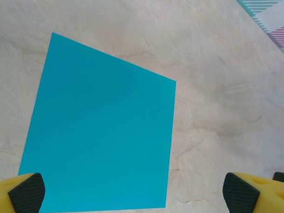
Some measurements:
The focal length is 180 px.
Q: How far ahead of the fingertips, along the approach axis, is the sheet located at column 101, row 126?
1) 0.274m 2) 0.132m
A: 2
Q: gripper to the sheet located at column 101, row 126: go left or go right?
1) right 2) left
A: 2
